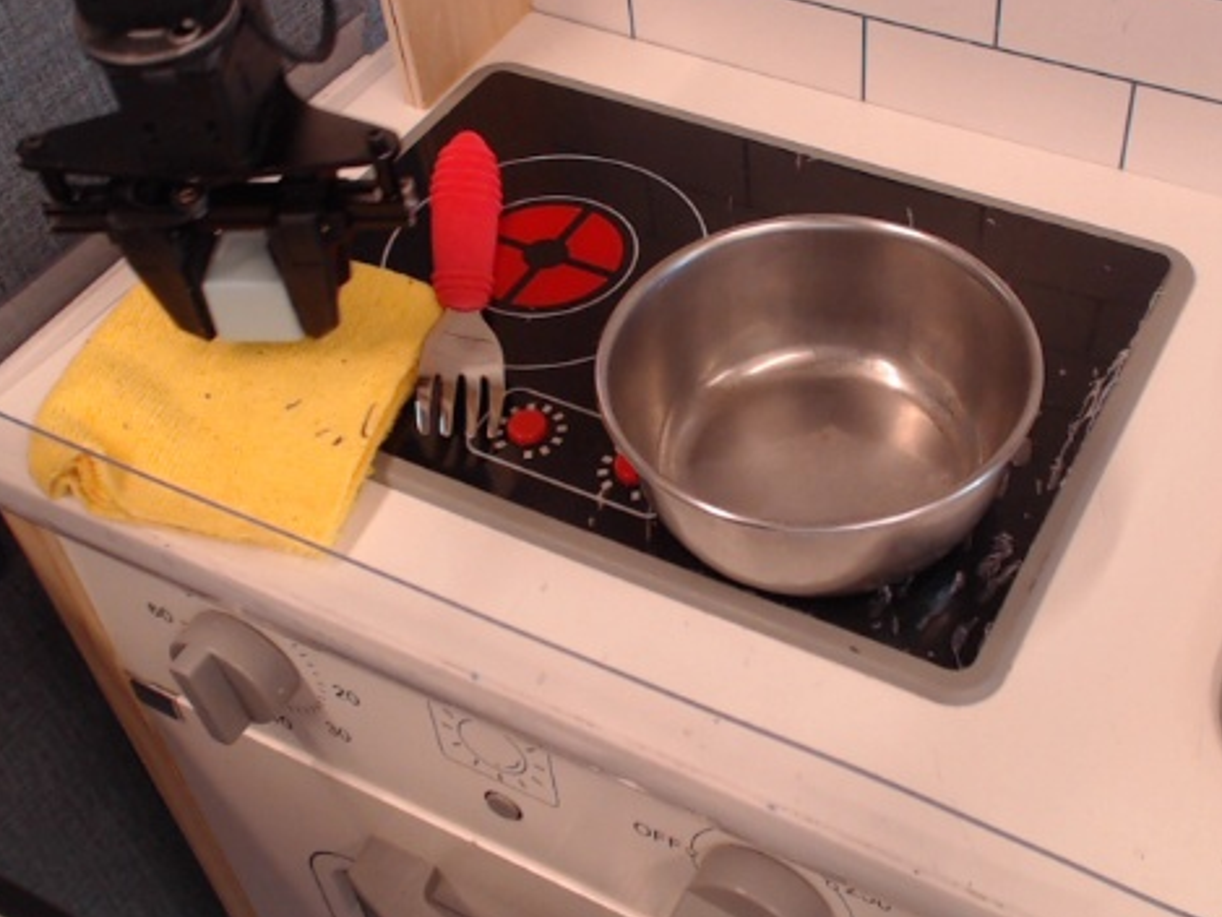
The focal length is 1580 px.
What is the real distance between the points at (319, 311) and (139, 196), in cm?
5.8
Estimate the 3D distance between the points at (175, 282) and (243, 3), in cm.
8.4
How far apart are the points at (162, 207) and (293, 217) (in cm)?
3.9
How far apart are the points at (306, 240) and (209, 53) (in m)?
0.065
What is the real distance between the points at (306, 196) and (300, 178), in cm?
0.5
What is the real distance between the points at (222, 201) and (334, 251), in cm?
3.3
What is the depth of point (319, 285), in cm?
45.6
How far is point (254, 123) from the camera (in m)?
0.428
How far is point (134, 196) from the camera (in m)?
0.439
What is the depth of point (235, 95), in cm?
41.4
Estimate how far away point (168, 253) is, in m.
0.445
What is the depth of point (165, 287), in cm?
45.5
